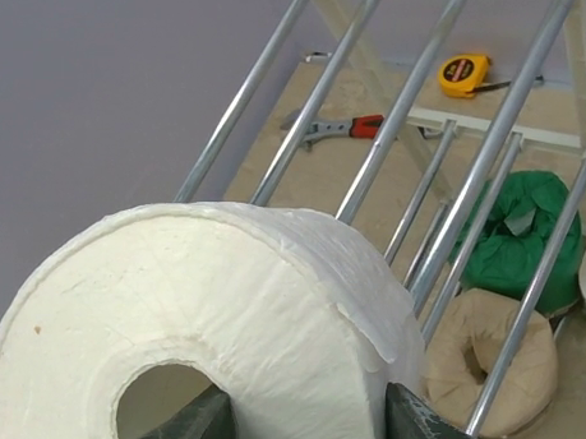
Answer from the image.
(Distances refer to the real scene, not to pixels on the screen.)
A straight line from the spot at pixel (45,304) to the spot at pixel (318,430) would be 3.0 in long.
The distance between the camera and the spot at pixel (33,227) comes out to 26.6 in.
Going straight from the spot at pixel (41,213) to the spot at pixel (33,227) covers 0.7 in.
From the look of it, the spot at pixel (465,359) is 16.8 in from the camera.
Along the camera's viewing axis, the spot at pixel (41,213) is 26.8 in out.
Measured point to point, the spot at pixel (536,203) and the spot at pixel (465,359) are 5.4 in apart.
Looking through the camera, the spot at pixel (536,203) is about 17.1 in away.
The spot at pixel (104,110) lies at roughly 27.8 in from the camera.
